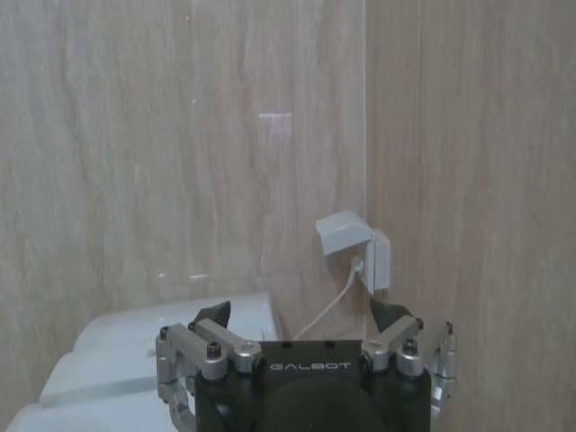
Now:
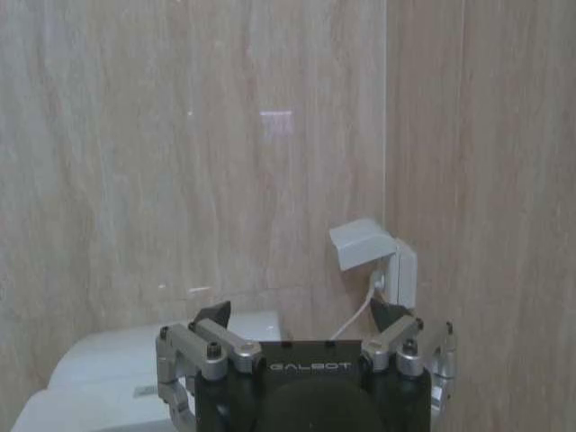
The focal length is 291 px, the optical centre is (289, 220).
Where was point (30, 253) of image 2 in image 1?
[52, 242]
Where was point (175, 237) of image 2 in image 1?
[179, 228]
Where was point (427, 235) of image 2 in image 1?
[397, 224]
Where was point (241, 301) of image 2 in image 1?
[238, 285]
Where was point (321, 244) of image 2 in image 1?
[309, 234]
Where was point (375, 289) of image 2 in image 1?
[355, 273]
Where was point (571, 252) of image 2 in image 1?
[489, 229]
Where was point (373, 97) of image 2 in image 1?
[354, 104]
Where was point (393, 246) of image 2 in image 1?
[370, 234]
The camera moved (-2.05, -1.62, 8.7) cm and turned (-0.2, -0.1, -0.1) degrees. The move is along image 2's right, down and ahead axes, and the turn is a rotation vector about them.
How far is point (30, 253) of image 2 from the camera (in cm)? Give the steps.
Same point in image 1: (52, 242)
Lens distortion: small, but non-square pixels can throw off triangulation
Estimated depth ≈ 62.9 cm
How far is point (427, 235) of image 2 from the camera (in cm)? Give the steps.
Same point in image 1: (397, 224)
Lens distortion: small
Without the rotation = (397, 224) rotated by (0.2, 0.1, 0.1) degrees = (398, 223)
Parallax in x = 398 − 427 = -29 px
Pixels from centre = 398 − 289 = 109 px
Depth = (focal length × move right − pixels from centre × move ahead) / parallax = (291 × (-2.05) − 109 × 8.7) / (-29) = (-596.55 − 948.3) / (-29) = -1544.85 / (-29) = 53.3 cm
